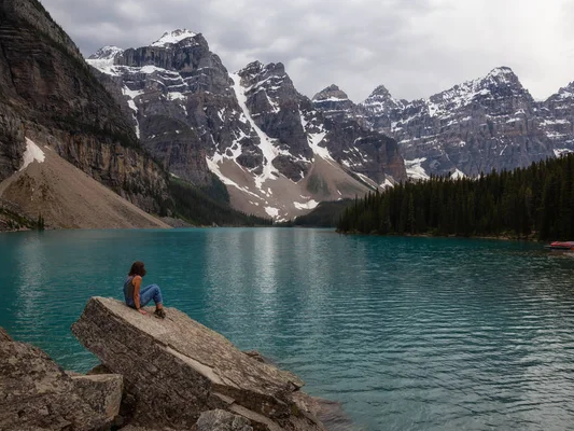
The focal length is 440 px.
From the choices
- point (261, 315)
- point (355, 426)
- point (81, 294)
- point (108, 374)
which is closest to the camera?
point (108, 374)

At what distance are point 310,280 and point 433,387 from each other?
106ft

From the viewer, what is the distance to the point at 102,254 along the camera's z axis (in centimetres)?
7698

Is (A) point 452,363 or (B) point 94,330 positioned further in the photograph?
(A) point 452,363

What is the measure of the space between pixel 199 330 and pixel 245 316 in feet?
58.1

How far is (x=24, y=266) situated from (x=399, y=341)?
5230 cm

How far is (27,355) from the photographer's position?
10612 millimetres

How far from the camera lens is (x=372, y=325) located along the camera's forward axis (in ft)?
97.4

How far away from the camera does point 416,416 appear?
16.1 m

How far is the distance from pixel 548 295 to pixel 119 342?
1535 inches

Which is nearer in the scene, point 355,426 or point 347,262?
point 355,426

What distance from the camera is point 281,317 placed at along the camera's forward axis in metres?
32.9

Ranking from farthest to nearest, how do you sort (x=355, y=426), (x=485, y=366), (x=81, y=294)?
(x=81, y=294)
(x=485, y=366)
(x=355, y=426)

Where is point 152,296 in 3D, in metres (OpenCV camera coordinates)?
(-4.75, 2.88, 15.82)

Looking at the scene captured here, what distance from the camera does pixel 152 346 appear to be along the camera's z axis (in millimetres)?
12751

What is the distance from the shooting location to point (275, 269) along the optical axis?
205 feet

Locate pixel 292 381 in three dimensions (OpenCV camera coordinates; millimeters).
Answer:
(198, 5996, 15974)

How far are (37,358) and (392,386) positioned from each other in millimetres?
13874

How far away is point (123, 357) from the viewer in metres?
13.1

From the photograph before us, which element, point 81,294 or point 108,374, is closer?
point 108,374

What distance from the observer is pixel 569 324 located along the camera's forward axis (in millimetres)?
29163

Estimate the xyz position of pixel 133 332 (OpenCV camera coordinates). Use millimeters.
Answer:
(-4468, 3402, 13027)

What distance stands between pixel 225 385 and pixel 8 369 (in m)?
5.20
